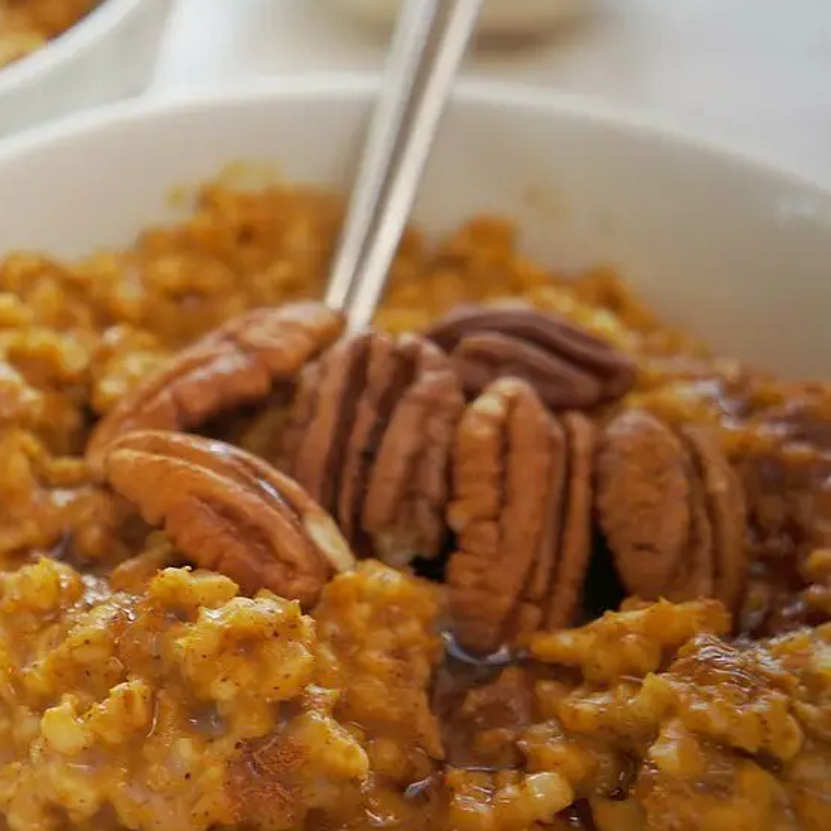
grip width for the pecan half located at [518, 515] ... 1.6 cm
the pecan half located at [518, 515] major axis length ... 2.9 cm
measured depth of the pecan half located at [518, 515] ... 26.9 cm
